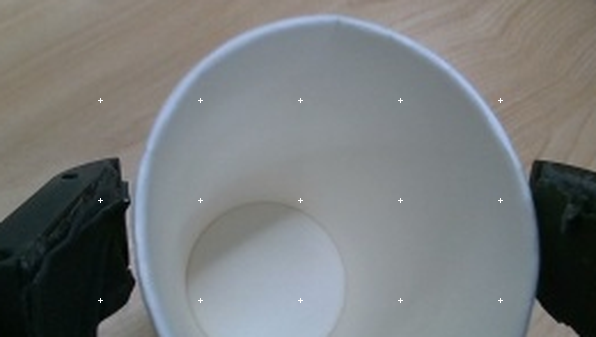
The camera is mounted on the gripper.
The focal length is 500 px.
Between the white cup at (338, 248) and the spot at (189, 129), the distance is 0.09 meters.
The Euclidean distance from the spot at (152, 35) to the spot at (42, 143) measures 0.06 meters.
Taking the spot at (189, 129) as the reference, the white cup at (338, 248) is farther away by 0.08 meters.
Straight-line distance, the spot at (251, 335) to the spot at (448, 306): 0.08 meters.
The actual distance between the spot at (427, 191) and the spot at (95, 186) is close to 0.06 meters.
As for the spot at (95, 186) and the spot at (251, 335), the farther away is the spot at (251, 335).
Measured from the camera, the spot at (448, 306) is 0.09 meters away.
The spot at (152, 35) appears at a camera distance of 0.19 meters.
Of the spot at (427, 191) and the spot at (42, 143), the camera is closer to the spot at (427, 191).
